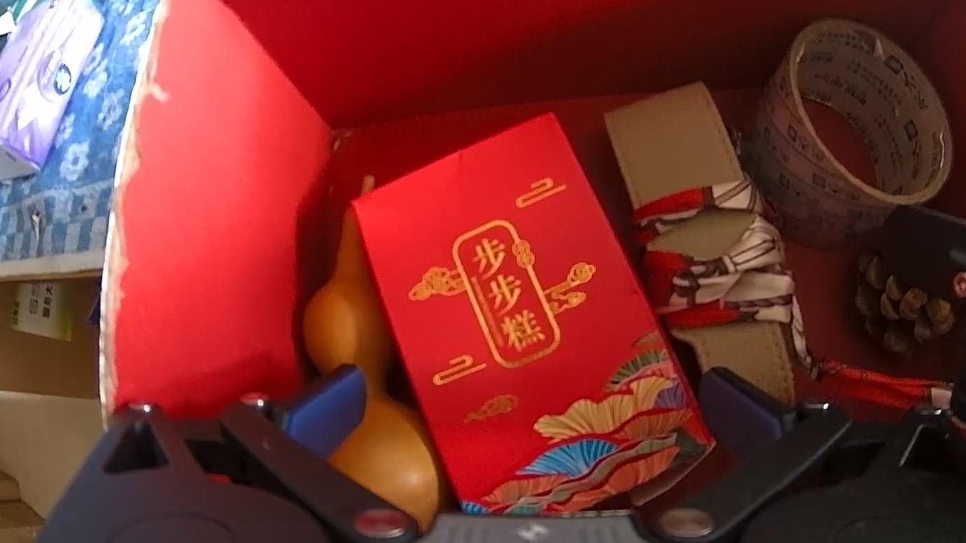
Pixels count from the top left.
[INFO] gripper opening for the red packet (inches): 3.1
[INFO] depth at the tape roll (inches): 7.8
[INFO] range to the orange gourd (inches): 5.9
